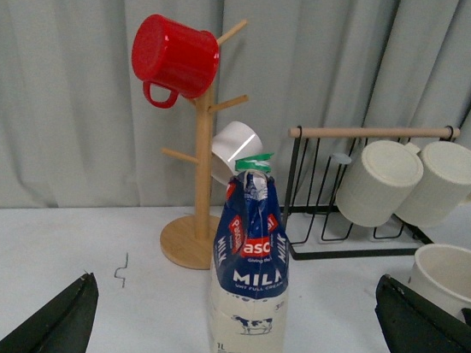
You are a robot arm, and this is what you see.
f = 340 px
<question>Can you tell if the cup is to the right of your hand? Yes or no?</question>
<answer>Yes</answer>
<question>The cup: which way does the wooden mug tree have to move to get there, right or left?</question>
<answer>Right</answer>
<question>Does going left move the gripper away from the red mug? Yes or no?</question>
<answer>No</answer>
